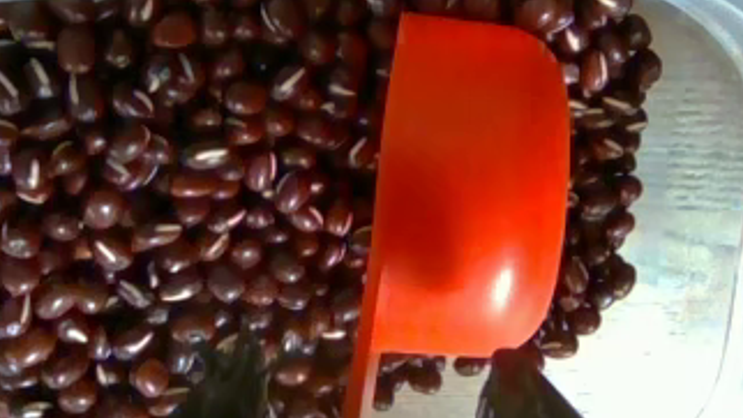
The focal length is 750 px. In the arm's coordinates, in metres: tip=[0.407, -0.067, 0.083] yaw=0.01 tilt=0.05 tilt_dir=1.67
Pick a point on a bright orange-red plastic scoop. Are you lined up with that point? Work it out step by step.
Bright orange-red plastic scoop: pixel (474, 135)
Going straight down, the gripper lands at: (383, 291)
Gap right in the picture ≈ 0.013 m
Gap up in the picture ≈ 0.022 m
Picture right, in the arm's axes = (cos(yaw), sin(yaw)) = (cos(0.01), sin(0.01)) = (1.000, 0.010)
Picture up, in the arm's axes = (-sin(yaw), cos(yaw)) = (-0.010, 1.000)
Move = gap right · picture right + gap up · picture up = 0.013 · (1.000, 0.010) + 0.022 · (-0.010, 1.000) = (0.013, 0.022) m
Goal = tip + move = (0.407, -0.067) + (0.013, 0.022) = (0.420, -0.045) m
Length of the move = √(0.013² + 0.022²) = 0.026 m
Lined up (within 0.02 m)? 0.026 ≥ 0.02, so no
